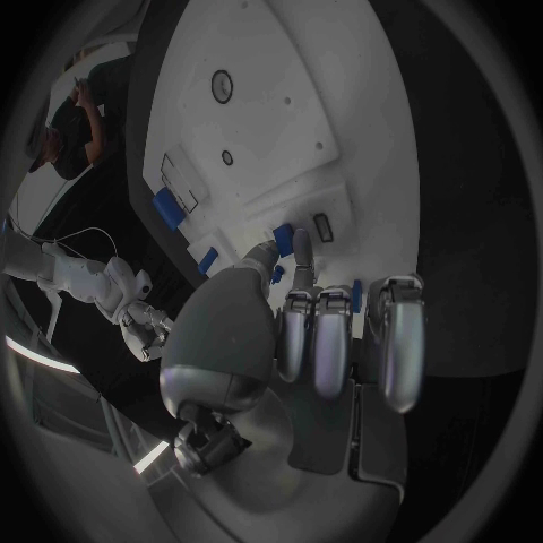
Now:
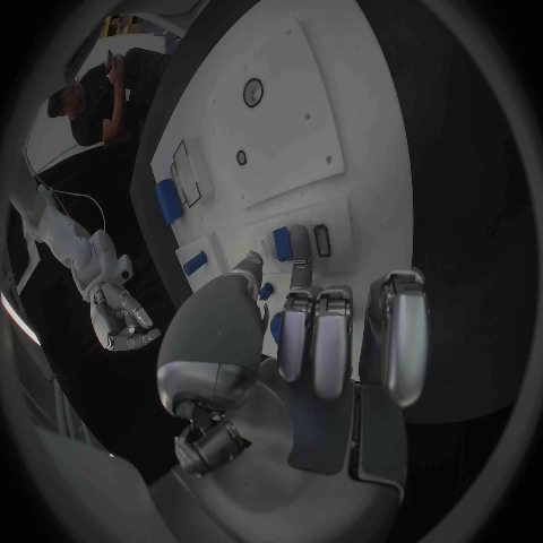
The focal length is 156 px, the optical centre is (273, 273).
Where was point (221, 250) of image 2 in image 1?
[228, 242]
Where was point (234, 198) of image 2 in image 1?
[230, 195]
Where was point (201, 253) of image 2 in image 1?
[211, 249]
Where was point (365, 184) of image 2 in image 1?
[364, 165]
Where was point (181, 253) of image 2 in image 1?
[193, 251]
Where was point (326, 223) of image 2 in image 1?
[325, 211]
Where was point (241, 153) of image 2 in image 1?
[226, 153]
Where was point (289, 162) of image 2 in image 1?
[276, 155]
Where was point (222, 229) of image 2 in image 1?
[225, 224]
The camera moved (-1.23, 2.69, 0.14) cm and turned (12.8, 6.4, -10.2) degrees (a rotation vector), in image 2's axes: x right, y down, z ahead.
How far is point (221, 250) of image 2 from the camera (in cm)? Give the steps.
In image 1: (228, 242)
Lens distortion: too large to triangulate
Depth ≈ 22.5 cm
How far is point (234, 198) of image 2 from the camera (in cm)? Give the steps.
In image 1: (230, 195)
Lens distortion: too large to triangulate
Depth ≈ 17.0 cm
